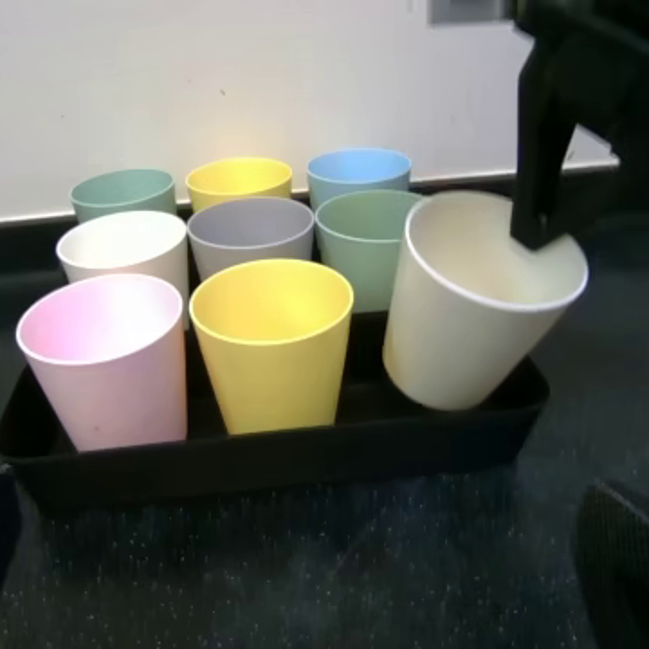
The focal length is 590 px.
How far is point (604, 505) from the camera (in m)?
0.090
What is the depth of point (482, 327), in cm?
23.4
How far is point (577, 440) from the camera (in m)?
0.301
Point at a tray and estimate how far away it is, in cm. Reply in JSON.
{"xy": [240, 464], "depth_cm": 27.0}
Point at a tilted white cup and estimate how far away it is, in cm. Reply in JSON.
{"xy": [476, 309], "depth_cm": 22.8}
